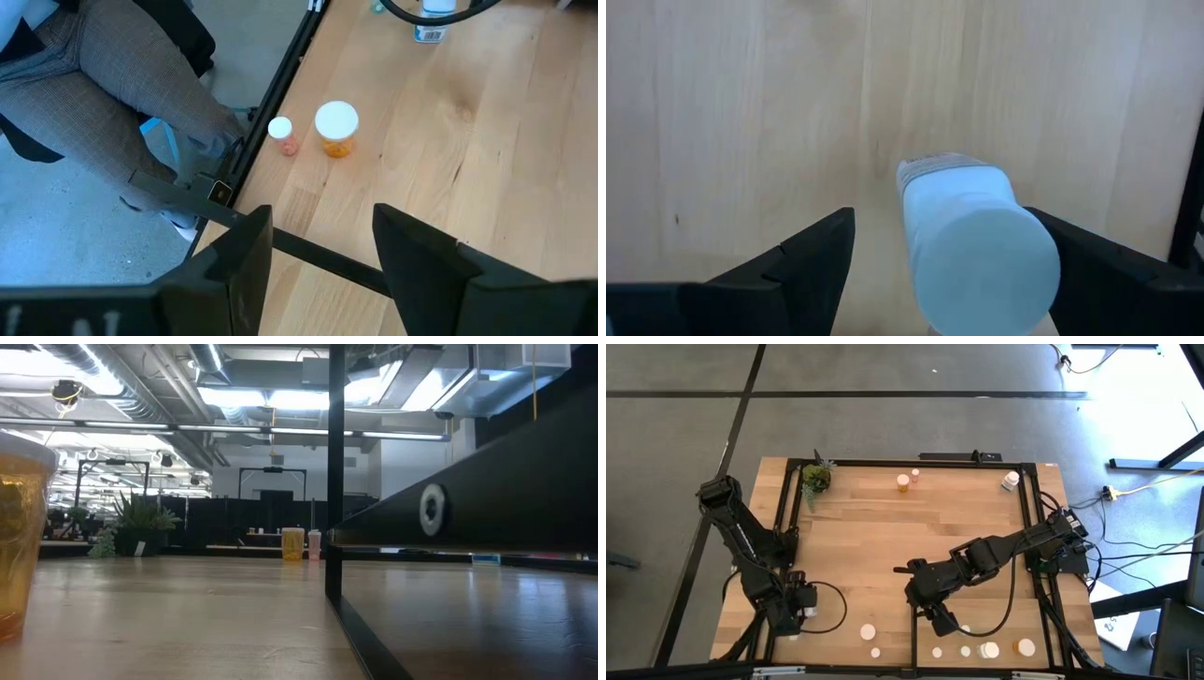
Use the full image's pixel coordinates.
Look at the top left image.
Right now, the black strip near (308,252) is 7 cm from the gripper tips.
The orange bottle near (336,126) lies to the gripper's right.
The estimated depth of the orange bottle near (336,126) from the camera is 31 cm.
